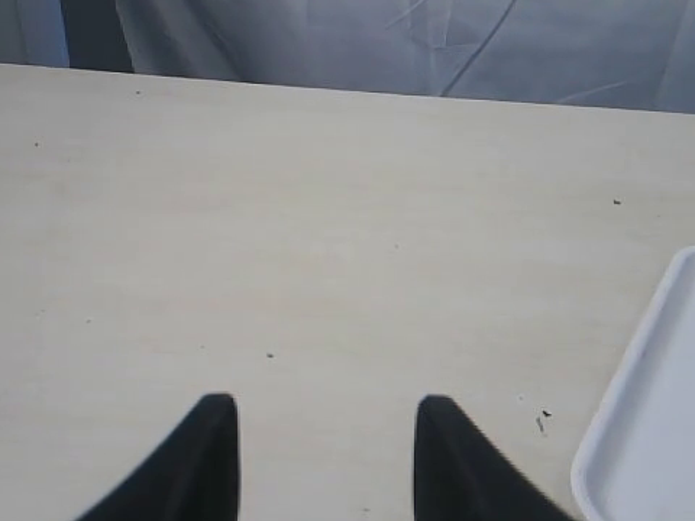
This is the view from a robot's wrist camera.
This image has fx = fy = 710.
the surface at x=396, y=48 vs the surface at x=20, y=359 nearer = surface at x=20, y=359
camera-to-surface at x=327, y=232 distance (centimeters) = 40.5
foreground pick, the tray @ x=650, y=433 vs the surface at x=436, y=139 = tray @ x=650, y=433
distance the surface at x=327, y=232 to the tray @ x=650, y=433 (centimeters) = 19.0
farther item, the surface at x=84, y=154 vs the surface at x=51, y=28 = surface at x=51, y=28
